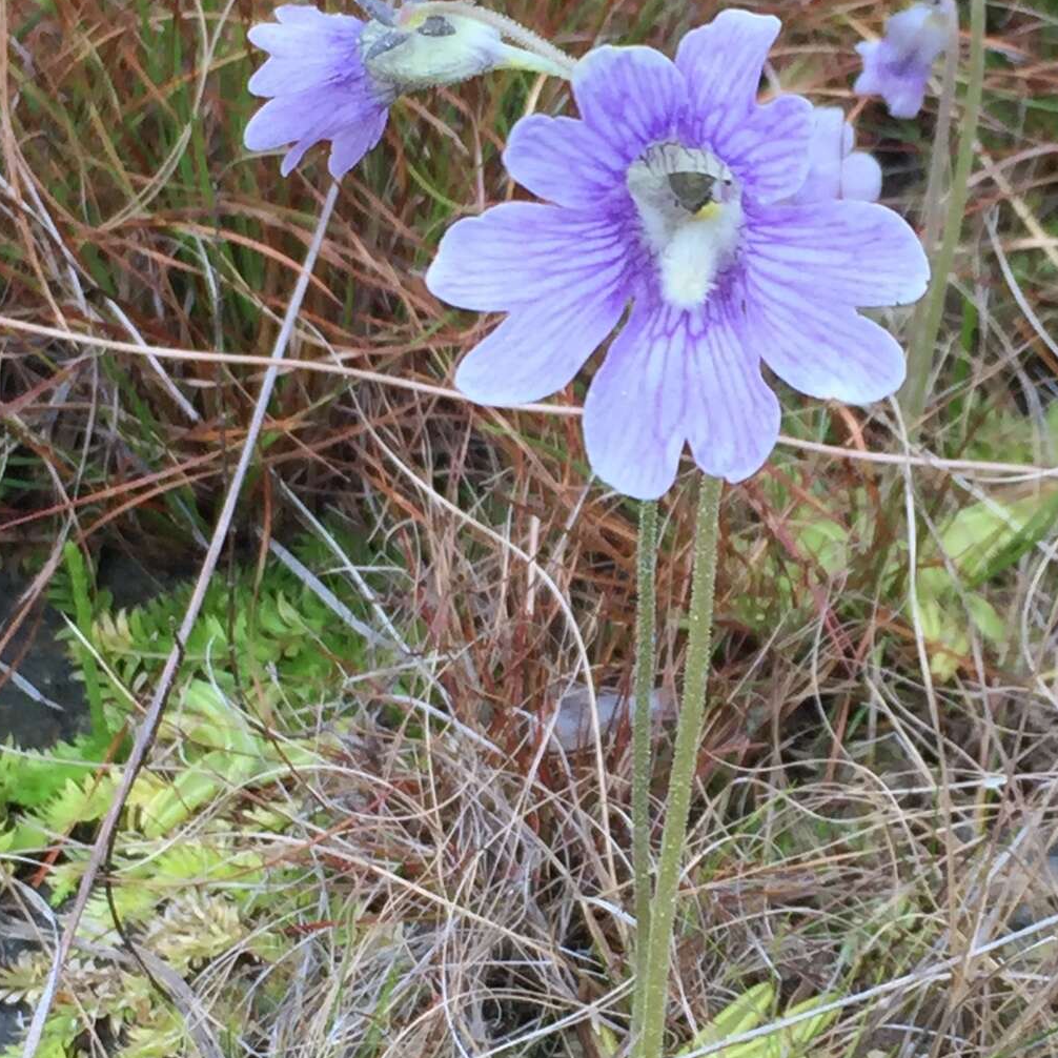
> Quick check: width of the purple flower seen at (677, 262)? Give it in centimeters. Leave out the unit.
4.6
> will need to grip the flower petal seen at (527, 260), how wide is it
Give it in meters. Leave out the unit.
0.009
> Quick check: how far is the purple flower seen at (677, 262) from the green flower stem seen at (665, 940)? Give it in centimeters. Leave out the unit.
7.3
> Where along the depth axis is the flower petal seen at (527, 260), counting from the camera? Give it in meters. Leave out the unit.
0.243
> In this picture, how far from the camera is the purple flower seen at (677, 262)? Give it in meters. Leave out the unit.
0.243
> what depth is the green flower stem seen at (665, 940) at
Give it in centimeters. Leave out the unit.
27.3
